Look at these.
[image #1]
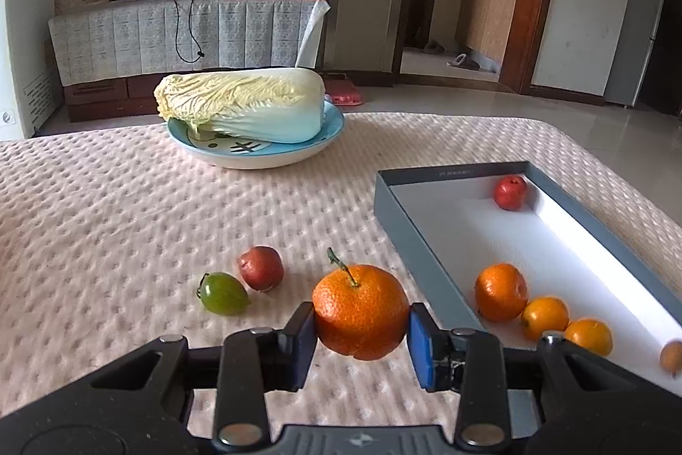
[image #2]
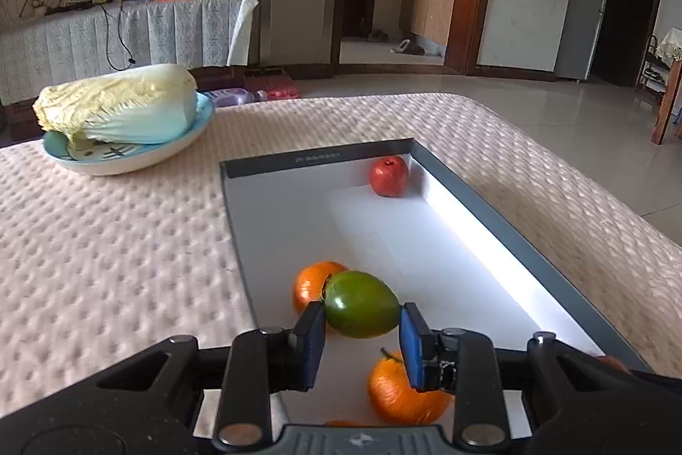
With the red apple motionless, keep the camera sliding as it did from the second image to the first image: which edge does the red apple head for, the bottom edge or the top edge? The bottom edge.
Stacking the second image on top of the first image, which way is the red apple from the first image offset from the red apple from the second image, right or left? Left.
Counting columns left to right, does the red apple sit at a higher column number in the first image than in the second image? No.
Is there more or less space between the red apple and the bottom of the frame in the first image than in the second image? Less.
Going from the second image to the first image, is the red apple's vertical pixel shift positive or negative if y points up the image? Negative.
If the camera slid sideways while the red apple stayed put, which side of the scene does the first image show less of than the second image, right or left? Left.
